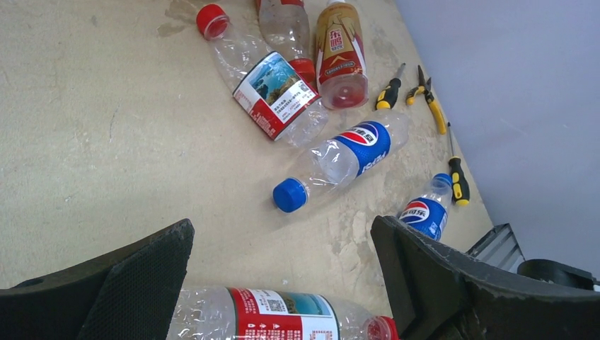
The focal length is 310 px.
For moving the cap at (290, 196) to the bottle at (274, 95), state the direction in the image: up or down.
Up
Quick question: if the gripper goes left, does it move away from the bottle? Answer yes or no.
No
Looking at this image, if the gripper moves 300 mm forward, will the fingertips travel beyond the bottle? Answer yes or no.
Yes
